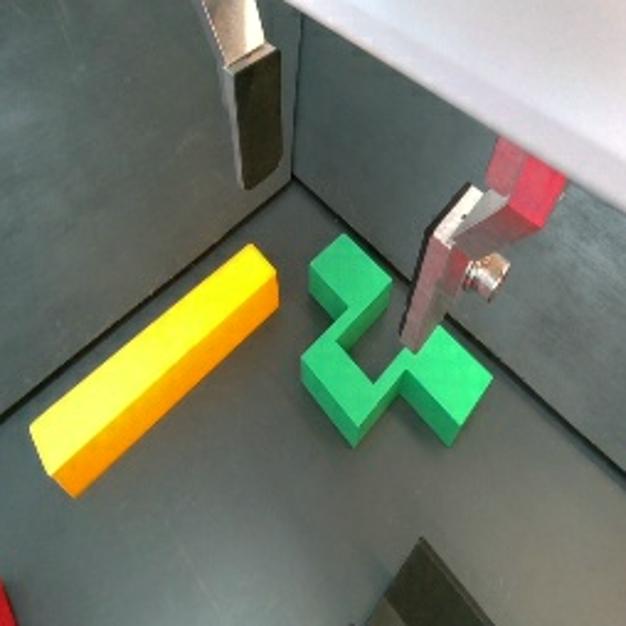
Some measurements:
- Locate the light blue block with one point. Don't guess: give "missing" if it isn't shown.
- missing
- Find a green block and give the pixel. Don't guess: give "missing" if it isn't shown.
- (346, 383)
